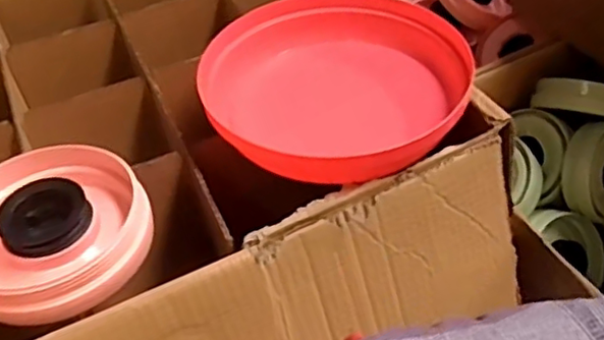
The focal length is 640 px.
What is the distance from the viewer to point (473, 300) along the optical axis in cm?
57.1

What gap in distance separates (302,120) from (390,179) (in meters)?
0.12

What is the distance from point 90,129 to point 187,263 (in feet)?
0.53

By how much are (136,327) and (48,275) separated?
0.256ft

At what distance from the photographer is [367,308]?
522 millimetres

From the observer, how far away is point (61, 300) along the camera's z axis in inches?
18.73

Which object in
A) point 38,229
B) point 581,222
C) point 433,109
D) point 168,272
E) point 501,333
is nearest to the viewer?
point 501,333

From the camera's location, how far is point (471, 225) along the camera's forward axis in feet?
1.78

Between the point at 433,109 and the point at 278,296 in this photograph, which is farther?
the point at 433,109

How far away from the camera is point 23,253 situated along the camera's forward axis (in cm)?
46.7

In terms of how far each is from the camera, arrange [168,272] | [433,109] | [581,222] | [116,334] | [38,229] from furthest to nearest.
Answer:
[581,222]
[168,272]
[433,109]
[38,229]
[116,334]

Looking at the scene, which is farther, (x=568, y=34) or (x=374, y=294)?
(x=568, y=34)

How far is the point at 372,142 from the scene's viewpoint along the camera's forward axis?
0.55 metres

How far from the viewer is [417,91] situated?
0.57m

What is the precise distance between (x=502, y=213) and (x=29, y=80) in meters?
0.52

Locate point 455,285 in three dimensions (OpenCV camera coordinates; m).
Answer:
(0.135, 0.101, 0.556)

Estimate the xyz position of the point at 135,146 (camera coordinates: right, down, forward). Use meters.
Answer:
(-0.162, -0.024, 0.655)

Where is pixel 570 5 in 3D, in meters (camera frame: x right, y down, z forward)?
(0.366, -0.224, 0.837)

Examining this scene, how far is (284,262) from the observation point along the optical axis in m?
0.48

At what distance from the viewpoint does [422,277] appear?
534mm

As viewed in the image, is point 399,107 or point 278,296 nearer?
point 278,296

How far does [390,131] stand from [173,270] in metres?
0.26

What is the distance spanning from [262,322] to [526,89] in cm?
55.5
